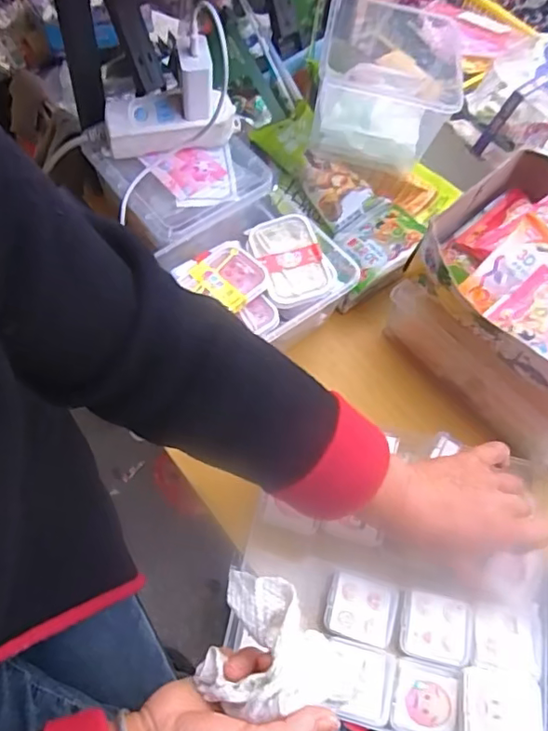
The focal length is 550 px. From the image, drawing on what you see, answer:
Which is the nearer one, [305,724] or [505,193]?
[305,724]

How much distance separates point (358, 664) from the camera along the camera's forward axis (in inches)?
16.94

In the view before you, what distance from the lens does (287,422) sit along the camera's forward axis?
0.360m

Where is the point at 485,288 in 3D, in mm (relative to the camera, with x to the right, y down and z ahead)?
(171, -61, 490)

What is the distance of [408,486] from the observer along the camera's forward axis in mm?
411

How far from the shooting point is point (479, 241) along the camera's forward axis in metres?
0.519

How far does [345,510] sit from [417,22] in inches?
57.51

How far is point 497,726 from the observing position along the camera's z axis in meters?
0.406

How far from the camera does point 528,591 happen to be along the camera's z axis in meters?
0.481

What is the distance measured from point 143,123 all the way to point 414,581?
1.601ft

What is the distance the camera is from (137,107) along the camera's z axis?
539 mm

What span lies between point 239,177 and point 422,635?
0.455m

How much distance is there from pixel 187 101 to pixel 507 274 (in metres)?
0.328

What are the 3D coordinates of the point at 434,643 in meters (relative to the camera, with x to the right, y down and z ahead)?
(0.125, 0.223, 0.441)

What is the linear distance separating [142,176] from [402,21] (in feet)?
3.953

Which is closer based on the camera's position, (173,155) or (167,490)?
(173,155)

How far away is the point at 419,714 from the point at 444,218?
399 millimetres

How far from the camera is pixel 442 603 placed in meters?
0.457

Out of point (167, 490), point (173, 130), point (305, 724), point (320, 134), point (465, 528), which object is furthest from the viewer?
point (167, 490)

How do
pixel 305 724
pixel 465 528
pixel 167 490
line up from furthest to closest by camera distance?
pixel 167 490 > pixel 465 528 > pixel 305 724

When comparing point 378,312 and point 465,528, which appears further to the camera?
point 378,312

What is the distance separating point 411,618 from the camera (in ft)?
1.475

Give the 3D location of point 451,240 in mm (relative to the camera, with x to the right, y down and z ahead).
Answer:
(156, -111, 535)
